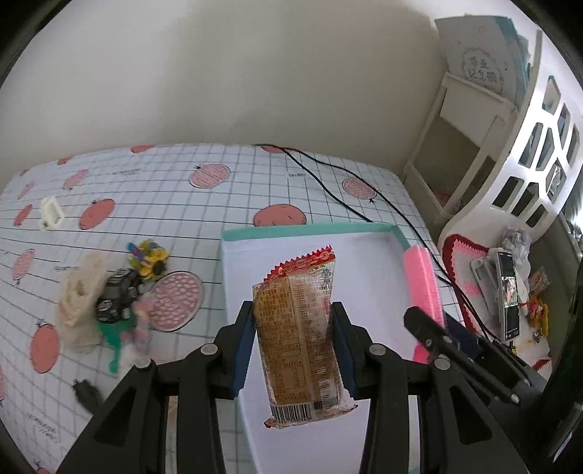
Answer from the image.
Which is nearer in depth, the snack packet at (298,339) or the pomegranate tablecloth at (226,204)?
snack packet
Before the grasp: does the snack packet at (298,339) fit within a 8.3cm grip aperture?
Yes.
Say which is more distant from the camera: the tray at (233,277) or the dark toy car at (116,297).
tray
